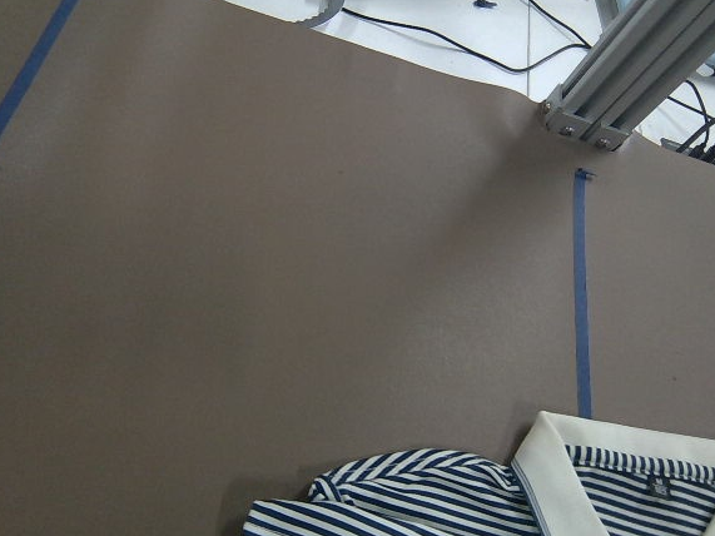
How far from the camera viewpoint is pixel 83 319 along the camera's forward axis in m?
0.320

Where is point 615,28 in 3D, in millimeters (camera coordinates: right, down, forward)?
(181, -168, 406)

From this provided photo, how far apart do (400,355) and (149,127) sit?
8.63 inches

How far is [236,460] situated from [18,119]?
0.247 meters

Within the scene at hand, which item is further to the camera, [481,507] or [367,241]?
[367,241]

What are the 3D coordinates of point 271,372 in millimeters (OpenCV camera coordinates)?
(-49, 60, 333)

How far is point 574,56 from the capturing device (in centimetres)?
69.6

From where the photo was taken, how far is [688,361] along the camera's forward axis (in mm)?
414

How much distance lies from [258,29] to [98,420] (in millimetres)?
302

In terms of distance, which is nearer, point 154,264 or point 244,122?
point 154,264

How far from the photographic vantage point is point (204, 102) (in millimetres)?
403

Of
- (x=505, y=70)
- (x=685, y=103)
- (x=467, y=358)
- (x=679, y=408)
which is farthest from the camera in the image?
(x=685, y=103)

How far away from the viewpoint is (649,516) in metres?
0.347

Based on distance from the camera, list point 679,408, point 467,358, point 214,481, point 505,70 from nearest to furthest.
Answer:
point 214,481 → point 467,358 → point 679,408 → point 505,70

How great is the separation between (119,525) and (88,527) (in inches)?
0.55

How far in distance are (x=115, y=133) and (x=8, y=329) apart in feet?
0.456

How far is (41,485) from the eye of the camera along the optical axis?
0.281 metres

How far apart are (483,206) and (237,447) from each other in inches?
9.47

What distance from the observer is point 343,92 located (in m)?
0.439

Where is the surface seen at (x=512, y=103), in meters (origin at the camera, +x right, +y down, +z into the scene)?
(0.128, -0.136, 0.478)

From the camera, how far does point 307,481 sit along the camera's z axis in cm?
31.2

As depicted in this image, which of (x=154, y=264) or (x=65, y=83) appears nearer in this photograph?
(x=154, y=264)

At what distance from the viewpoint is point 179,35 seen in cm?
42.2
